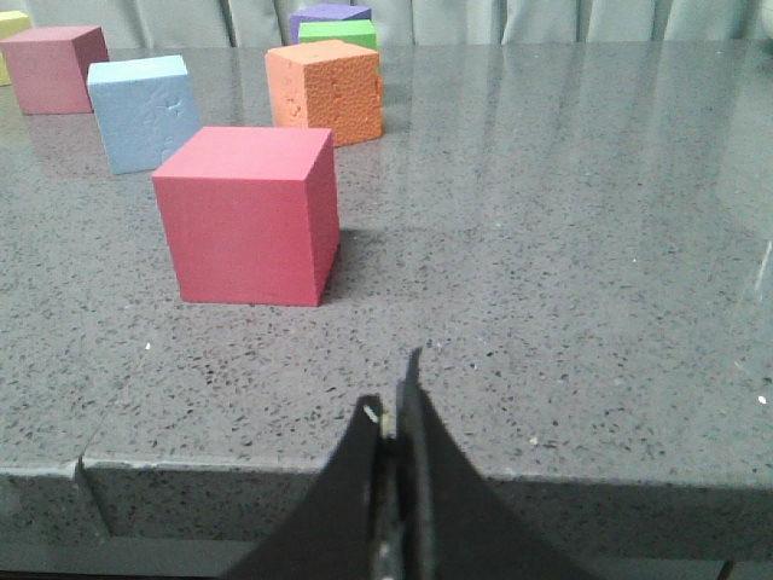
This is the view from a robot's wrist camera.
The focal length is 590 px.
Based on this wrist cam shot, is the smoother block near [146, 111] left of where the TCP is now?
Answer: Yes
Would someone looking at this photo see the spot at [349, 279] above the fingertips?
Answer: Yes
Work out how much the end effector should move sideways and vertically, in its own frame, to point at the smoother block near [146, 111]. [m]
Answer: 0.157 metres to the left / 0.035 metres up
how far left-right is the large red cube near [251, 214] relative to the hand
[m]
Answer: 0.056 metres to the left
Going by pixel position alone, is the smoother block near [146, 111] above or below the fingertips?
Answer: Above
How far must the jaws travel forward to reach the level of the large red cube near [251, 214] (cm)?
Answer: 13.4 centimetres
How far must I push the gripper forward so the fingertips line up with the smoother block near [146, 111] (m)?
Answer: 0.299 metres
